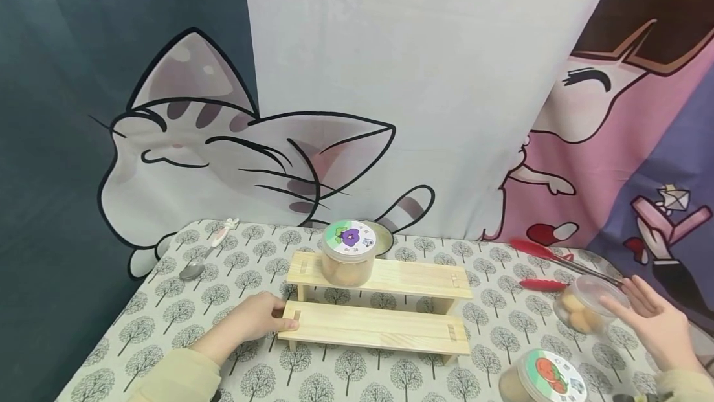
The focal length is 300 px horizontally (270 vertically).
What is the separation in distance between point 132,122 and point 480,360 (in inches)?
29.13

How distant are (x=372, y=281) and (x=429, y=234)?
298 mm

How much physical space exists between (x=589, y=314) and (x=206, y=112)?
83.0 centimetres

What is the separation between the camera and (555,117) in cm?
54.2

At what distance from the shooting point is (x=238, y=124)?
0.556 metres

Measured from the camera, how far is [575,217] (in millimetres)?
715

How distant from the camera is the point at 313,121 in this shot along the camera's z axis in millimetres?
545

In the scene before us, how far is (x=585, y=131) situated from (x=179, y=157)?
0.770 meters

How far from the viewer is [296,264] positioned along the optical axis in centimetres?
50.5

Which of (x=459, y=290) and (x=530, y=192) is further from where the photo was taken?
(x=530, y=192)

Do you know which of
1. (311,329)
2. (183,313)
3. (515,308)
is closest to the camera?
(311,329)

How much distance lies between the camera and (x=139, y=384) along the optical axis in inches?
12.75

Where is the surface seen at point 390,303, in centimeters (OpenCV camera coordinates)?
(6.3, 21.8, 58.4)

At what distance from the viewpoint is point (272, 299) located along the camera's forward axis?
0.457 meters

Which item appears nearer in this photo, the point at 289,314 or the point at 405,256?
the point at 289,314

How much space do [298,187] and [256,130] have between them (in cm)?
15.8

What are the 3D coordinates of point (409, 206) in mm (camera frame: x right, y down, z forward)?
(118, 13, 688)

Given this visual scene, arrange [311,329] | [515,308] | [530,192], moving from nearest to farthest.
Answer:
1. [311,329]
2. [515,308]
3. [530,192]

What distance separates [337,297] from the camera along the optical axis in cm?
58.7

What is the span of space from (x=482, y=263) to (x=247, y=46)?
26.11 inches

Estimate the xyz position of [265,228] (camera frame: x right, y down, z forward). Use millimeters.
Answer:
(-218, 74, 719)

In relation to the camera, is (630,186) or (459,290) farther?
(630,186)

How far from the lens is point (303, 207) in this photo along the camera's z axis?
692mm
